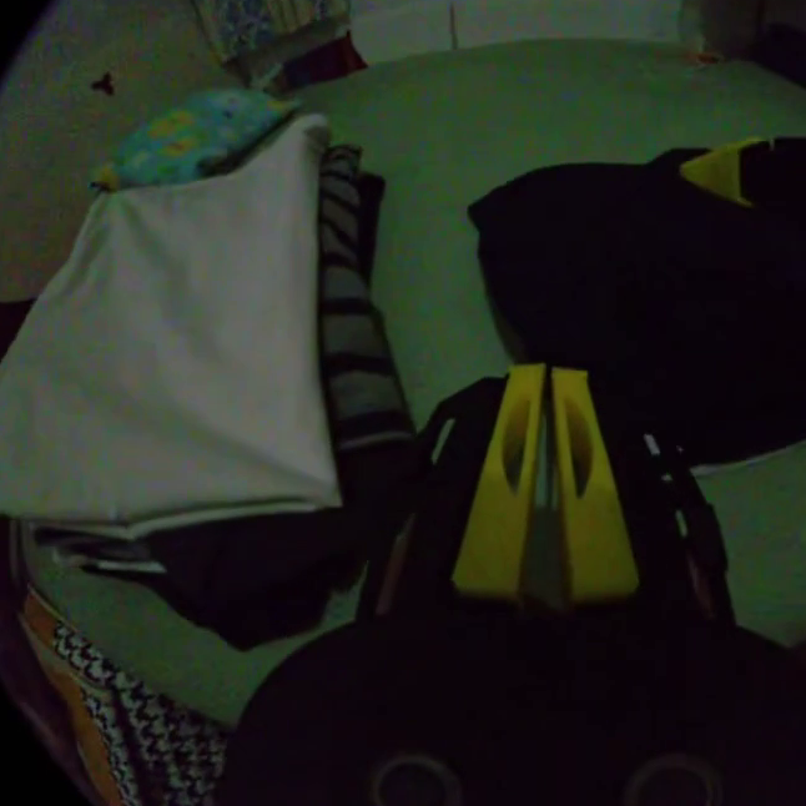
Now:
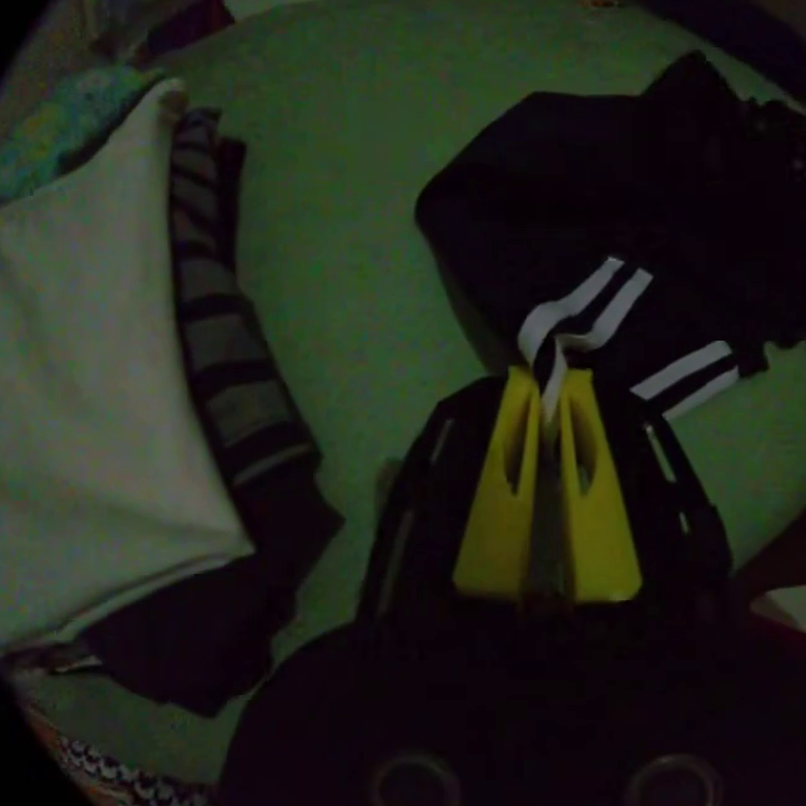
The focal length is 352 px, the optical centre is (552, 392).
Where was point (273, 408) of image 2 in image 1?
[387, 398]
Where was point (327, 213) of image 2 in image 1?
[453, 246]
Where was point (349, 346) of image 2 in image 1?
[461, 360]
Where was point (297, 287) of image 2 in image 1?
[421, 305]
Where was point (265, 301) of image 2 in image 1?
[392, 312]
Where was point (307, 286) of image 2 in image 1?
[430, 305]
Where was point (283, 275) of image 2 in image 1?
[411, 293]
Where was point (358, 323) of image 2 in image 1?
[471, 342]
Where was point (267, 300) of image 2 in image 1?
[394, 312]
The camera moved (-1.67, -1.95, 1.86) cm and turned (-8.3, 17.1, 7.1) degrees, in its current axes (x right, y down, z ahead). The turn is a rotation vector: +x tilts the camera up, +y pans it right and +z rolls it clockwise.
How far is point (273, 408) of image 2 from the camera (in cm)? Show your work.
In image 1: (387, 398)
Lens distortion: too large to triangulate
Estimated depth ≈ 18.4 cm
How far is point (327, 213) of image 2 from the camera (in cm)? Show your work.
In image 1: (453, 246)
Lens distortion: too large to triangulate
Estimated depth ≈ 27.8 cm
